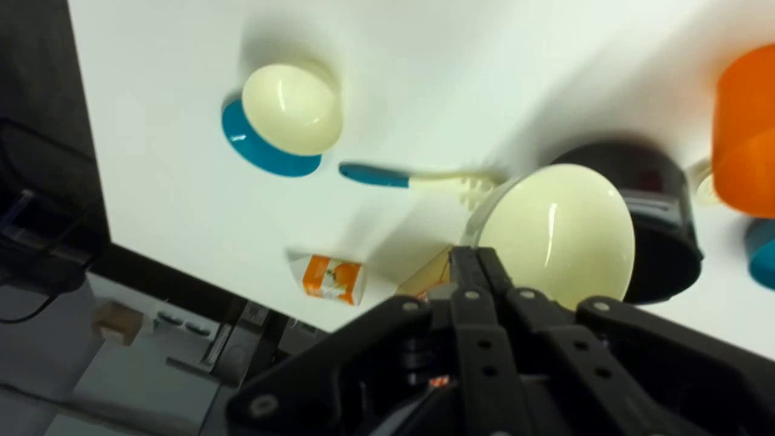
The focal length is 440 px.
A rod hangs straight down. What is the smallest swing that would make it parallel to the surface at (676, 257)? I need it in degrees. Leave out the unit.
56
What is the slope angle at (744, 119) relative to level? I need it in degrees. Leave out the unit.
84
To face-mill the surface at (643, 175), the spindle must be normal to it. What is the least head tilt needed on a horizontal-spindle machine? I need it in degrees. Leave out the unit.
16
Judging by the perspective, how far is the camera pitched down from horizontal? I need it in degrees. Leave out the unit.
35
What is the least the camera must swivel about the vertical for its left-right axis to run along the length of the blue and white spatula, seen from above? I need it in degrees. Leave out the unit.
8
